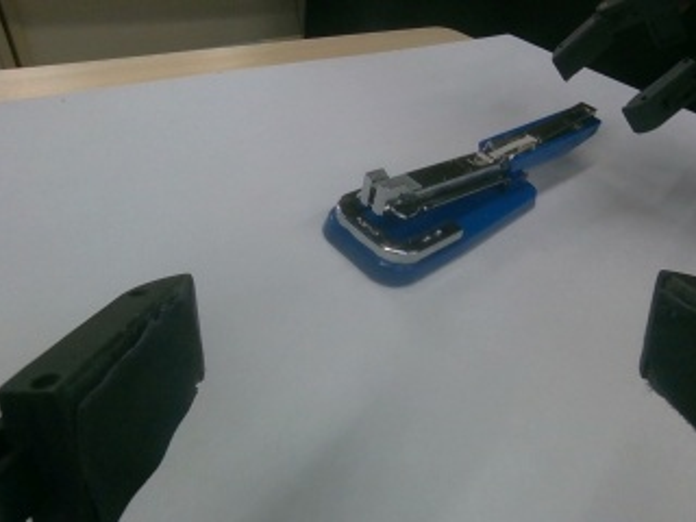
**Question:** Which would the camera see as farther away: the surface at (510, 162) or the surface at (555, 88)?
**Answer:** the surface at (555, 88)

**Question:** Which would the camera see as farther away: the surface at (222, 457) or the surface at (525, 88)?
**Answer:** the surface at (525, 88)

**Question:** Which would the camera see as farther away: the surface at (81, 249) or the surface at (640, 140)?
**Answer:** the surface at (640, 140)

